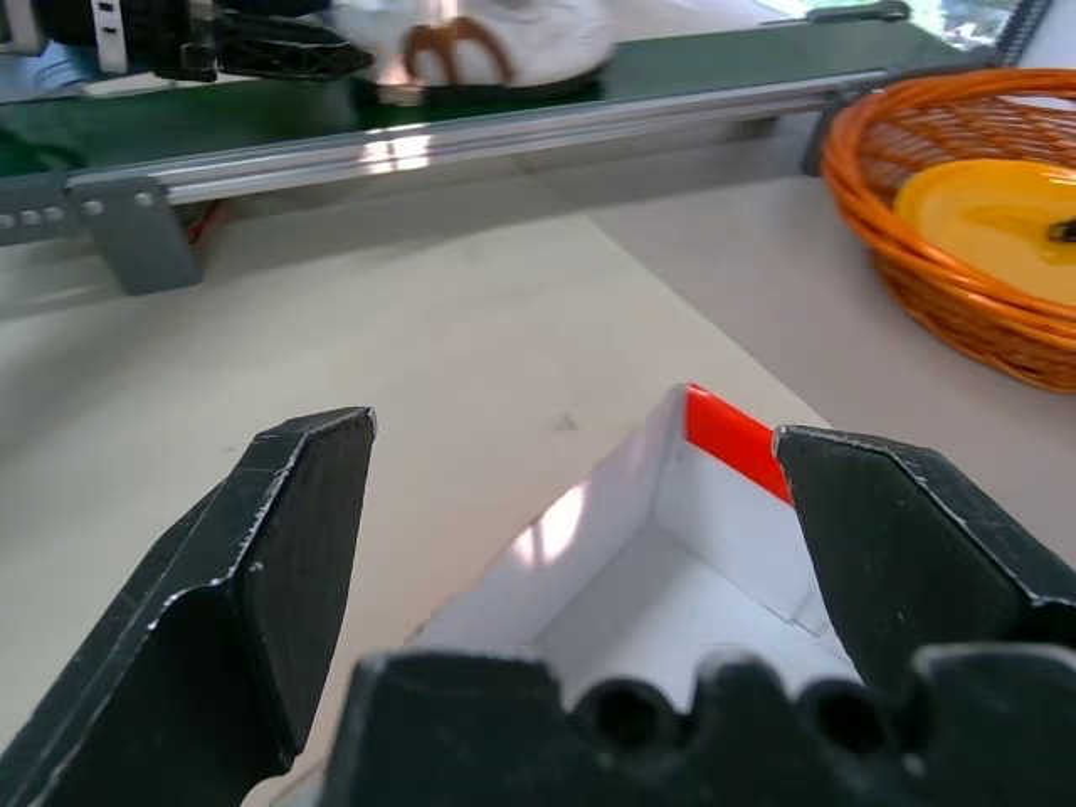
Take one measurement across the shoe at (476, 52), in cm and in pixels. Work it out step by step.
Actual size ≈ 14.1 cm
Opposite edges: (367, 52), (612, 52)
Size in the image = 612 − 367 = 245 px
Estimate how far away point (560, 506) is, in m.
0.183
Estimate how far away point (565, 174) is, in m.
0.461
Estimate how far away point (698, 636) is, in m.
0.236
